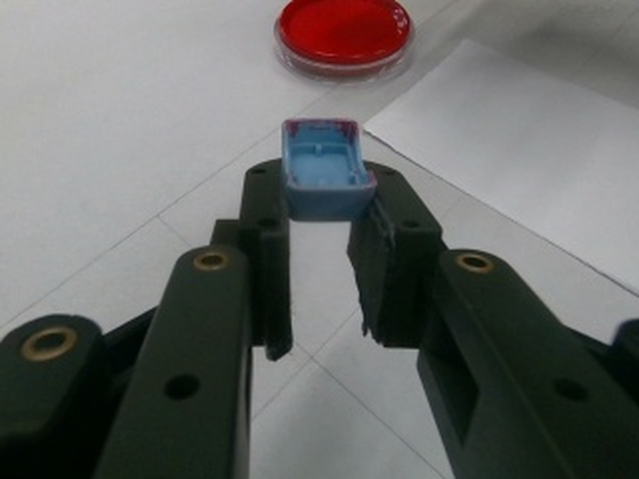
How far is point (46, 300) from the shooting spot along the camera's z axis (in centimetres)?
16.1

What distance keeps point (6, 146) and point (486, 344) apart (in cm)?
23.9

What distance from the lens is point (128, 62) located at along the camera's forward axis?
248 millimetres

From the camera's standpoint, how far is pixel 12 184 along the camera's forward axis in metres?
0.19

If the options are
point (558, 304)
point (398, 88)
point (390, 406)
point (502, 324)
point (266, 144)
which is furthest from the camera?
point (398, 88)

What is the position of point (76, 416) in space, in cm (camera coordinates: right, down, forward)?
(-3.1, 2.2, 5.2)

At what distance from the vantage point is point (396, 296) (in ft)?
0.28

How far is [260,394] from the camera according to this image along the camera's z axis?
145 millimetres

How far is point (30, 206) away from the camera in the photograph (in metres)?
0.19

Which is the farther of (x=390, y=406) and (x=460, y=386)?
(x=390, y=406)

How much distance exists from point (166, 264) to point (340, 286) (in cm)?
7.0

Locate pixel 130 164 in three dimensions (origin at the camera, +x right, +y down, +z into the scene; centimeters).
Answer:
(-9.1, -3.6, 20.2)

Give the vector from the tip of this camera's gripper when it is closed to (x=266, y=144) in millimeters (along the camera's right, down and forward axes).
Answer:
(-24, -42, 105)

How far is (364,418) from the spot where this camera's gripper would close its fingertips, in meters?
0.07

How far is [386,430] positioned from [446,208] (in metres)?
0.10

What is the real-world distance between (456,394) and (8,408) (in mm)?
68

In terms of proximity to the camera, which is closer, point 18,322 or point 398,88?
point 18,322

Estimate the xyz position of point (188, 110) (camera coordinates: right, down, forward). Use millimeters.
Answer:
(-69, -68, 225)

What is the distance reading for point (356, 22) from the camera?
0.25 m

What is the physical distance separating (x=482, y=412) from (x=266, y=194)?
60 mm

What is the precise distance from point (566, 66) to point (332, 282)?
194mm

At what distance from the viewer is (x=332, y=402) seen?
0.14 meters

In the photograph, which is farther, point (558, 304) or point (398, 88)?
point (398, 88)

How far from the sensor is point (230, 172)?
0.20 metres

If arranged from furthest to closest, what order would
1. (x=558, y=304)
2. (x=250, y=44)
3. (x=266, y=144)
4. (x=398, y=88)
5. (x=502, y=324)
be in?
(x=250, y=44), (x=398, y=88), (x=266, y=144), (x=558, y=304), (x=502, y=324)

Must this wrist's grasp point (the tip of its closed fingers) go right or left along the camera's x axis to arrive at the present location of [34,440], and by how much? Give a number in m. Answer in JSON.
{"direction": "left", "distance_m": 0.028}

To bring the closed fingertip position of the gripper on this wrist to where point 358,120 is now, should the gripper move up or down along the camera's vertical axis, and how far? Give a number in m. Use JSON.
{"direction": "up", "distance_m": 0.056}
